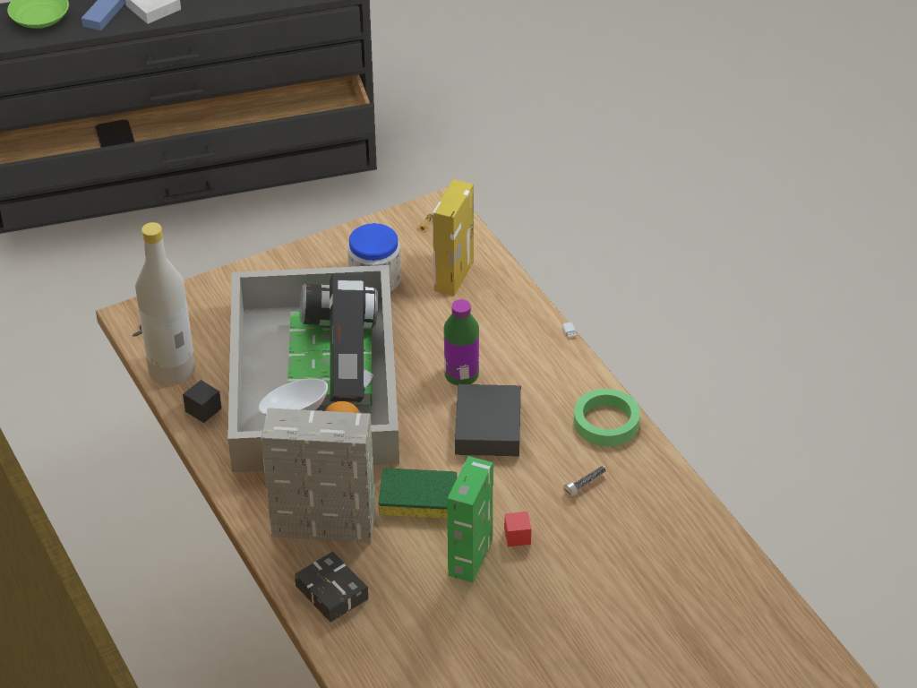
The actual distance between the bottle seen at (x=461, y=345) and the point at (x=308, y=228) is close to 4 feet.
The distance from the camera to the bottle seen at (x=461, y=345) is 11 feet.
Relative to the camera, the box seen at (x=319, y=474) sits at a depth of 10 feet.
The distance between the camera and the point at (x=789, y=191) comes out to 15 feet.
